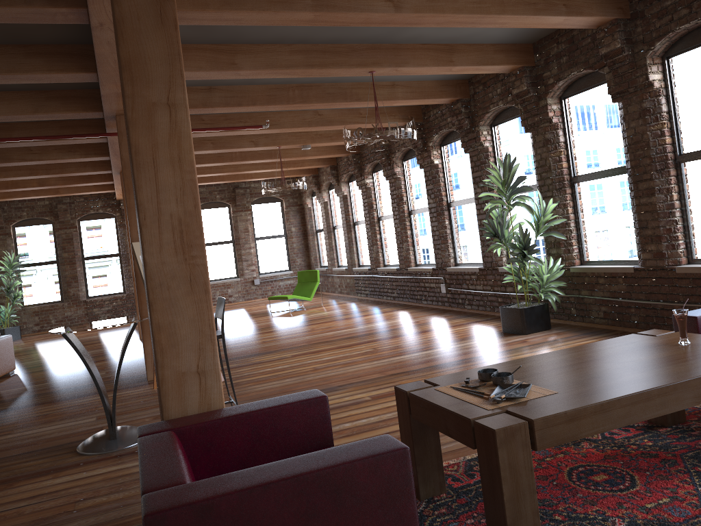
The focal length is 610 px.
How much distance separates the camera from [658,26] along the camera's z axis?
220 inches

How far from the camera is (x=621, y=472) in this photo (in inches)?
117

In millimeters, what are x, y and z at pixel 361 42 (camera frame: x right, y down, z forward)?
(120, -2045, 6436)

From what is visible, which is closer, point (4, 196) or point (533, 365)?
point (533, 365)

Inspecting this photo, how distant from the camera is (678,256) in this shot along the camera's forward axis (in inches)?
229

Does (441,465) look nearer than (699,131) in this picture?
Yes

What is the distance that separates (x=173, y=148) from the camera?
291 cm

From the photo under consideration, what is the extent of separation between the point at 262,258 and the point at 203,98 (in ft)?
32.6

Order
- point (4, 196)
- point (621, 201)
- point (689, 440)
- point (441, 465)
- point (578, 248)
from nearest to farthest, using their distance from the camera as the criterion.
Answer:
point (441, 465)
point (689, 440)
point (621, 201)
point (578, 248)
point (4, 196)

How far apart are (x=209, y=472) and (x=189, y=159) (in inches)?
56.8

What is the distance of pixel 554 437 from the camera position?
2.32 meters

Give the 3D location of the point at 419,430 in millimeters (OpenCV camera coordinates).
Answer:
(334, 949, 2944)

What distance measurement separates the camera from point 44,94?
673 cm

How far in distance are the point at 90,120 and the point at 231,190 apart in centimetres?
836

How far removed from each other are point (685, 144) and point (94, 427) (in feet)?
19.5

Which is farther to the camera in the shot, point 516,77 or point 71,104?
point 516,77

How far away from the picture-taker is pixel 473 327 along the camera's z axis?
7867mm

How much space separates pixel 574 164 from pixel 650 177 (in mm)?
1299

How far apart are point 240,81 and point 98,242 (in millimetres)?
9888

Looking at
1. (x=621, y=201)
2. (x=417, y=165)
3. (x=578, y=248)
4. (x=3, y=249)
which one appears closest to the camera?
(x=621, y=201)

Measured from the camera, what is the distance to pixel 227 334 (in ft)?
33.7

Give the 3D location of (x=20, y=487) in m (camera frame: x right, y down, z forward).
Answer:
(-2.12, 1.62, 3.89)

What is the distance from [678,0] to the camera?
5.39 m
